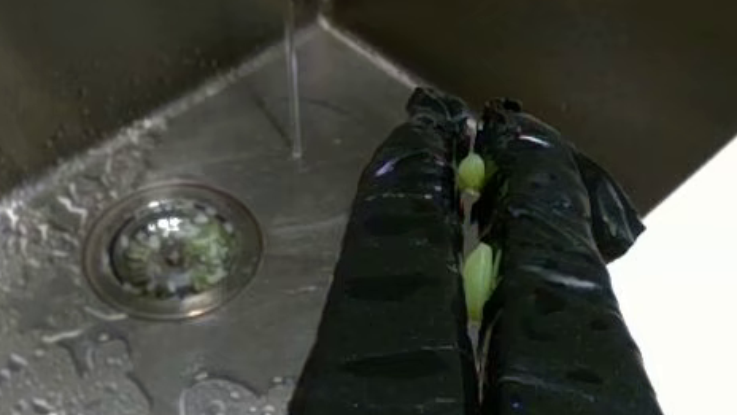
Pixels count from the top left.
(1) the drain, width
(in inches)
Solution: 4.6
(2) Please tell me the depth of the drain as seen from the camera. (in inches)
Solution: 27.4
